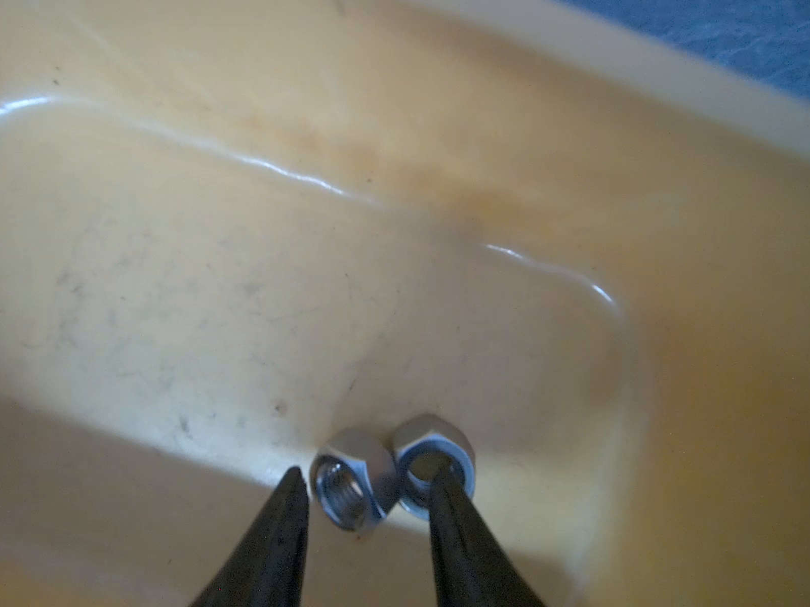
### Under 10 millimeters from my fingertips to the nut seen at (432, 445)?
No

